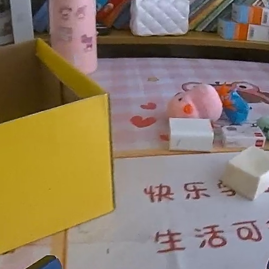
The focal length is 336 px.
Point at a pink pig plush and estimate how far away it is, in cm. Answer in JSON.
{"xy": [195, 102], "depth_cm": 41.5}
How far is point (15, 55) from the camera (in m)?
0.361
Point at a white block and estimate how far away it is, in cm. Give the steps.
Position in the image: (190, 133)
Endpoints: (168, 134), (213, 134)
Apparent size = 213 - 168 = 45 px
Actual size ~ 5.2 cm
Distance = focal length * actual size / apparent size = 336 * 5.2 / 45 = 38.8 cm
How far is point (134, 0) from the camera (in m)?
0.620
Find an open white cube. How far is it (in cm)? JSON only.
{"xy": [253, 171], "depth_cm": 32.3}
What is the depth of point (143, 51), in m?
0.714
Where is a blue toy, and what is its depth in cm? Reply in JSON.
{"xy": [236, 106], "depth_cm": 43.8}
